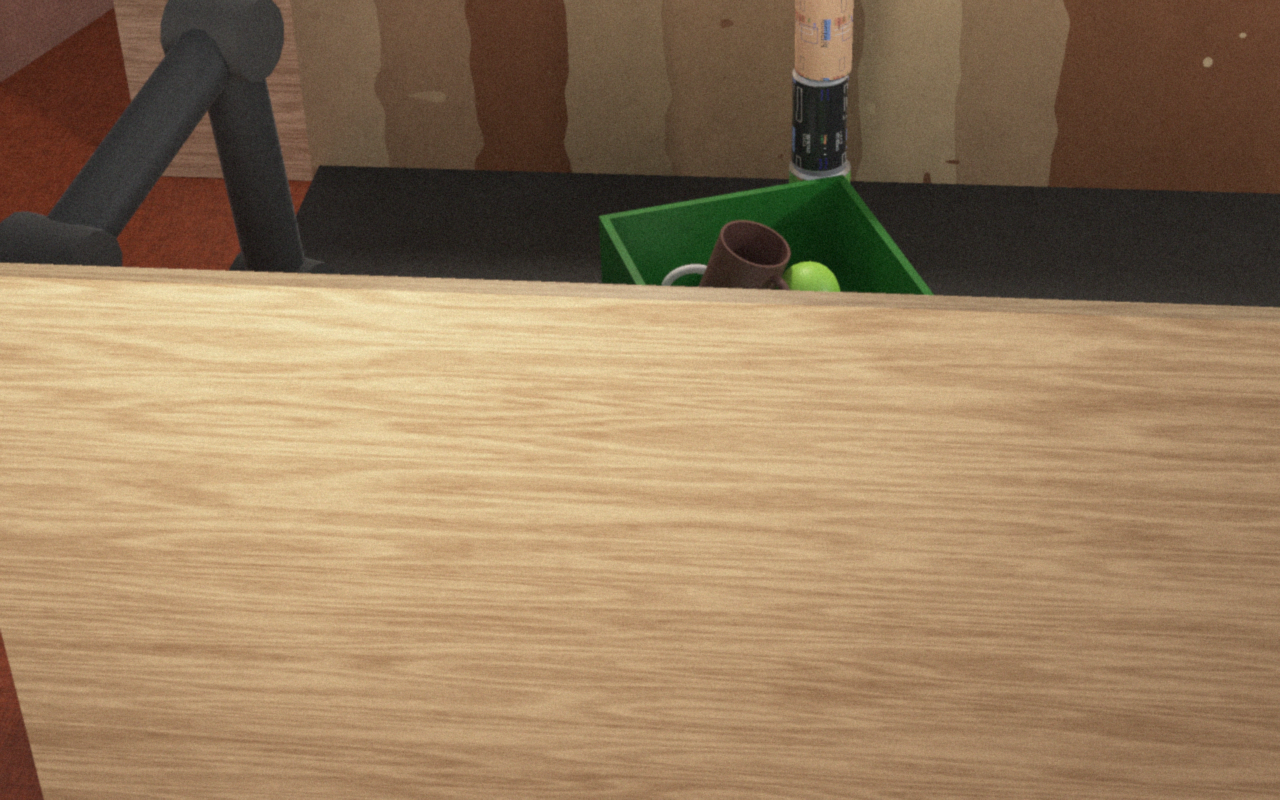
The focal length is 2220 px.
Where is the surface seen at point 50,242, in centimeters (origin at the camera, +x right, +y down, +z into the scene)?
(-50.9, -13.6, 191.9)

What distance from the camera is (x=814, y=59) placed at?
2.562 meters

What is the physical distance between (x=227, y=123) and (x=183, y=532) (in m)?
0.466

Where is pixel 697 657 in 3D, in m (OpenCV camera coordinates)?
(0.049, 0.217, 1.876)

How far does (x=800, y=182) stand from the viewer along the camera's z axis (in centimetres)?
261.7

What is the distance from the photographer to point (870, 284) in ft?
8.456

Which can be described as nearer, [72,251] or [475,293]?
[475,293]

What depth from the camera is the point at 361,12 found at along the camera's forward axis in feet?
9.177

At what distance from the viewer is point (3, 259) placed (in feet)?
6.332

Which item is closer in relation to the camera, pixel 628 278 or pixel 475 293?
pixel 475 293

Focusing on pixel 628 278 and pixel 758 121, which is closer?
pixel 628 278

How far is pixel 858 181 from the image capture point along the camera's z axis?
2857 mm

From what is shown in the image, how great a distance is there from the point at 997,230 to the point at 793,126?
304 millimetres

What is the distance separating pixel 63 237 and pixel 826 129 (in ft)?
3.333

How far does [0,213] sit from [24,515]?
8.540ft

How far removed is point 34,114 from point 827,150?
8.322 feet

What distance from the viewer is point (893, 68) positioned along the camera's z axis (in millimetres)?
2761

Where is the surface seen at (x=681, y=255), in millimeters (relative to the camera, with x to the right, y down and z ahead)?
(49, -170, 2617)

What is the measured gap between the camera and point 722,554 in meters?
1.809

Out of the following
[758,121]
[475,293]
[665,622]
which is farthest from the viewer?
[758,121]

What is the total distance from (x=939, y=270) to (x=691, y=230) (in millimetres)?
312

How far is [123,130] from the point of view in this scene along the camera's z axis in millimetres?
2001

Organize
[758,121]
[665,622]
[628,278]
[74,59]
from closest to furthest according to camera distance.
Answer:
[665,622] → [628,278] → [758,121] → [74,59]
